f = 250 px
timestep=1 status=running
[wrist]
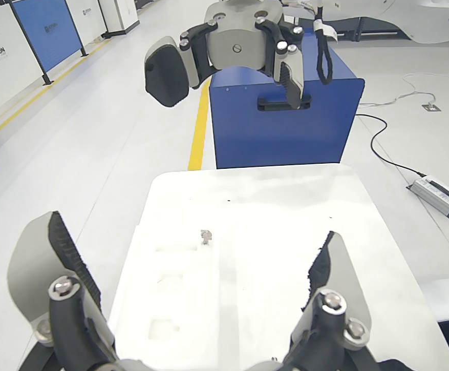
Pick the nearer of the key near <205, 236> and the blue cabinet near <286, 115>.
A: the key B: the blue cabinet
A
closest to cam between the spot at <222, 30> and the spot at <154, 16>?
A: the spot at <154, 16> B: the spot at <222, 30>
B
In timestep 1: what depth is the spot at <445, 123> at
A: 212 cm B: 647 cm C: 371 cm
A
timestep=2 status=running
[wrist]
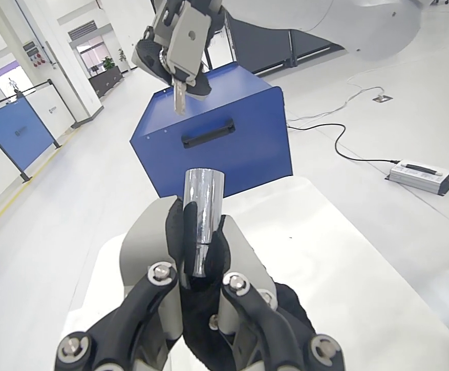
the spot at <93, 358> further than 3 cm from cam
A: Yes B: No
A
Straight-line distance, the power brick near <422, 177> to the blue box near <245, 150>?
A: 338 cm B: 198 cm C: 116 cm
C
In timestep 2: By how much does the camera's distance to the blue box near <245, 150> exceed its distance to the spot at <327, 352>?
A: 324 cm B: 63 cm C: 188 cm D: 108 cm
B
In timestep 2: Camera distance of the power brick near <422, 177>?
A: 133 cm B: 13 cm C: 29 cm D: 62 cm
A
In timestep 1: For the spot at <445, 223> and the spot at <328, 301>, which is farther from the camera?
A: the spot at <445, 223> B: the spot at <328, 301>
A
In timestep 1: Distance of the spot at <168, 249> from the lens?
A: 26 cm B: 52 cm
B
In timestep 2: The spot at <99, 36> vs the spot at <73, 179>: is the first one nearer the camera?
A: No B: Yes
A
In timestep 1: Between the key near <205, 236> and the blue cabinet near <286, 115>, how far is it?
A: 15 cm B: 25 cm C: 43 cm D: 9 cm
C
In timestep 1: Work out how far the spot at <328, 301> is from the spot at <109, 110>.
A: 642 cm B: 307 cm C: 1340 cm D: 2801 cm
B
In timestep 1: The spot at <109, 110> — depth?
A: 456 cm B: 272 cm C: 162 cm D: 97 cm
B
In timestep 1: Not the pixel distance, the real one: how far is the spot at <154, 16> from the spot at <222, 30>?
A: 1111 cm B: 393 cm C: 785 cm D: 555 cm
C
